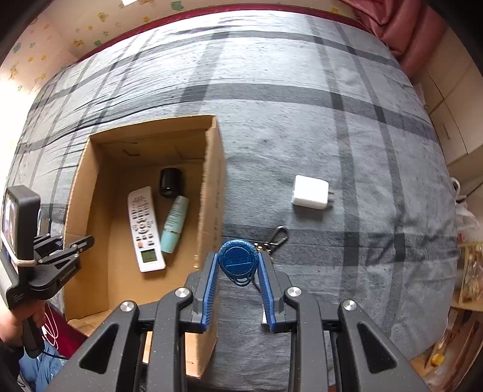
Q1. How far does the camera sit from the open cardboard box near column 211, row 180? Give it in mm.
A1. 202 mm

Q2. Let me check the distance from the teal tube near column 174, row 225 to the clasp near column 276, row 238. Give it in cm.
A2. 15.1 cm

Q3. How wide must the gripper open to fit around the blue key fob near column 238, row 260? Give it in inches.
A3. 1.1 in

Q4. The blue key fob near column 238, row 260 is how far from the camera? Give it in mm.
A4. 117 mm

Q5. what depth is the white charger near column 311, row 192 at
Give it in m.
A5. 0.254 m

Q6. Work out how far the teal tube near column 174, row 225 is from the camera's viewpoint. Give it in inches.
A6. 10.3 in

